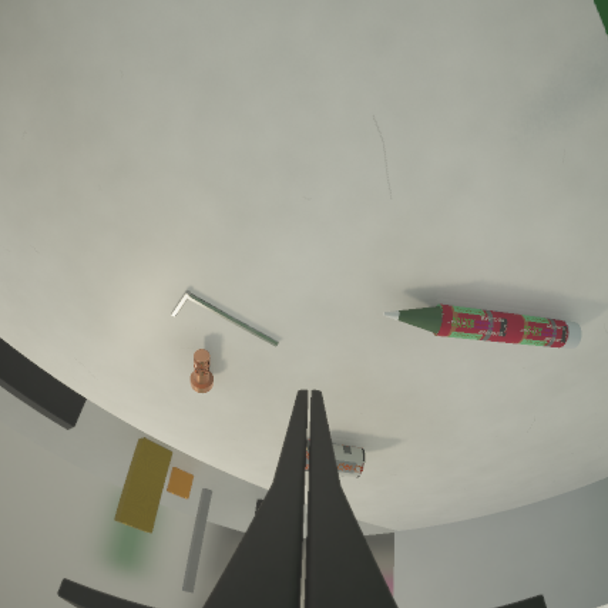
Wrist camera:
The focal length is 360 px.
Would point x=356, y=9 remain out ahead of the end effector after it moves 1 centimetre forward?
yes

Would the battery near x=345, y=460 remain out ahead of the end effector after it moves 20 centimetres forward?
no

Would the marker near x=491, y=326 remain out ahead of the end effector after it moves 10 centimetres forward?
no

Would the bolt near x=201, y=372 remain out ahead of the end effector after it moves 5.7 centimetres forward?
yes

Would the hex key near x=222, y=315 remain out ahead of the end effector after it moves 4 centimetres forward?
yes

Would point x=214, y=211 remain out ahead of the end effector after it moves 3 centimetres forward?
yes

